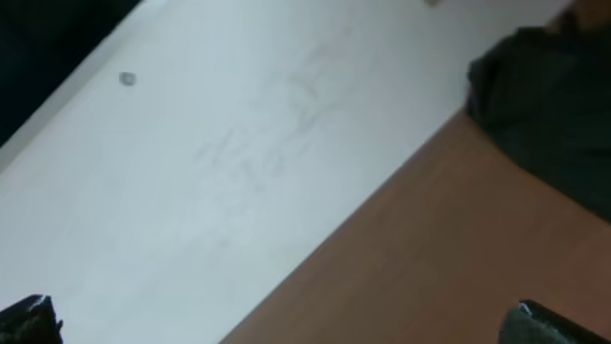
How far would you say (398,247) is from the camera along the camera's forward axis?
20.51 inches

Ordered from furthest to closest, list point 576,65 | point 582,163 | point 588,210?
point 576,65, point 582,163, point 588,210

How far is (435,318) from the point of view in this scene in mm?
408

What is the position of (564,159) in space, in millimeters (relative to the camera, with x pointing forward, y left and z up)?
(423, -223, 11)

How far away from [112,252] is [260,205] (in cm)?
20.5

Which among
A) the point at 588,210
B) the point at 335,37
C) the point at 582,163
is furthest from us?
the point at 335,37

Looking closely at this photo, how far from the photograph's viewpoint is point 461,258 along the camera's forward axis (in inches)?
17.21

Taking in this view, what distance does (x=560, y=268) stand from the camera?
35.3 cm

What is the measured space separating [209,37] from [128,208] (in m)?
0.243

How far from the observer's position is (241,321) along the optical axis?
67.3 centimetres

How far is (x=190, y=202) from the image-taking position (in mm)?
624

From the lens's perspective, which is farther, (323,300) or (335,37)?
(335,37)

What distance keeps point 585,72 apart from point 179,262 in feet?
1.706

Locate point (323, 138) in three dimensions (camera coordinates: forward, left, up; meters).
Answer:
(0.637, -0.023, 0.045)

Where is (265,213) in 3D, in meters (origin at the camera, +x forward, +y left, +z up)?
(0.646, 0.056, -0.056)

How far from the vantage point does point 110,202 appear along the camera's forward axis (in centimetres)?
60.6

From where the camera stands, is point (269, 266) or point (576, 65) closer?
point (576, 65)

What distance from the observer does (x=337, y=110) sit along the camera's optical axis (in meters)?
0.631

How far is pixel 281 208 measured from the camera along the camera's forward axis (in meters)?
0.648

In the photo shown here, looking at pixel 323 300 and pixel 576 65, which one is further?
pixel 323 300

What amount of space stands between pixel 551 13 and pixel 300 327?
533mm

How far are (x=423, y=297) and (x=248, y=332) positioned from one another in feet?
0.918

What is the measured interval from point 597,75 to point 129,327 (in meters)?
0.625
